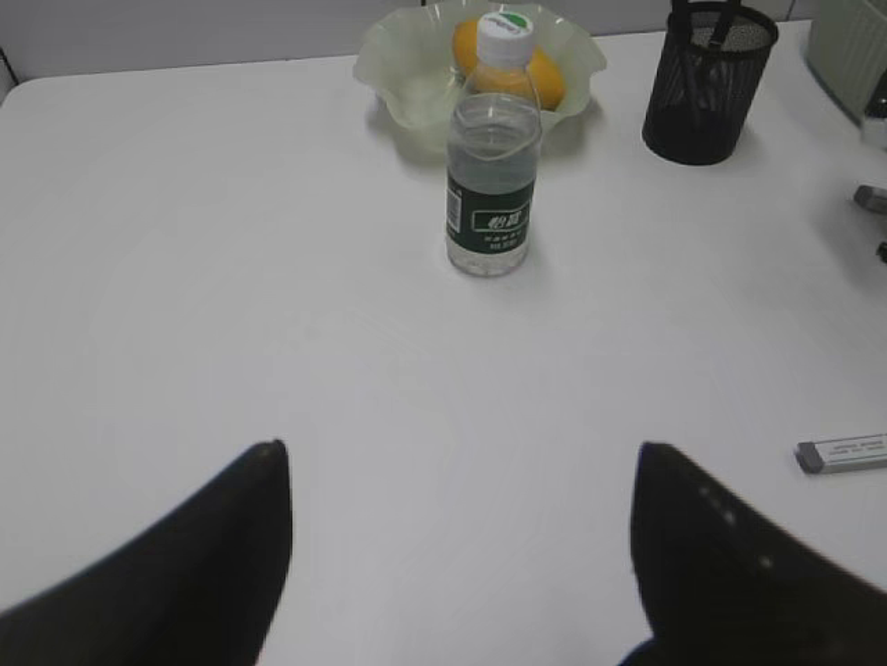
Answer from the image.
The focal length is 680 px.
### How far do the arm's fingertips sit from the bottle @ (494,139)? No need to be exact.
It's 31 centimetres.

